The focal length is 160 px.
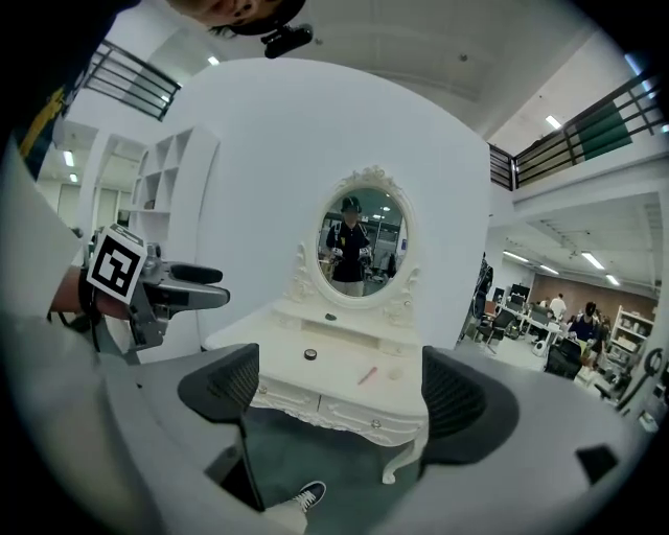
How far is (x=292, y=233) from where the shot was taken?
0.85 meters

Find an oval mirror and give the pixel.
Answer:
(360, 241)

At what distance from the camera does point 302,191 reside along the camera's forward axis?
31.81 inches

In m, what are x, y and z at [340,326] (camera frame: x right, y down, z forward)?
(0.006, 0.263, 0.706)

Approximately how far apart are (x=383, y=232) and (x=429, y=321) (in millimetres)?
543

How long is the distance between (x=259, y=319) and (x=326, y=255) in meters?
0.48

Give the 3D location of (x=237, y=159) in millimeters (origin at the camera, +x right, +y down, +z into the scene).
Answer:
(-720, -788, 871)

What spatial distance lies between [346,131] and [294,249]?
29.16 inches

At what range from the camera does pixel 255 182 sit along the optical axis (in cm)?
86.1

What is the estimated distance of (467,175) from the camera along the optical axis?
0.65 m

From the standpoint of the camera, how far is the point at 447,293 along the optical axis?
0.74 meters

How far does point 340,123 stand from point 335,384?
4.083 ft

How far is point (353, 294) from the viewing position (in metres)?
0.84

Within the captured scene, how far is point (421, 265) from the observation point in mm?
721

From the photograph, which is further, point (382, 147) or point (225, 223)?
point (225, 223)

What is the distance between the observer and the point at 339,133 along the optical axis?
725 millimetres

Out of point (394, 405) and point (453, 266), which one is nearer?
point (394, 405)

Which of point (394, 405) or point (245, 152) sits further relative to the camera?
point (245, 152)
